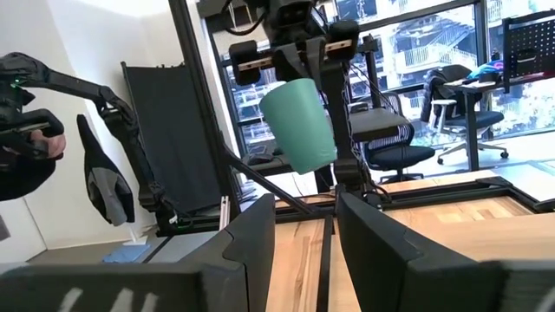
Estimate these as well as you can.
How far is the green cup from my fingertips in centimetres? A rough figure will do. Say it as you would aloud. Twenty-three centimetres
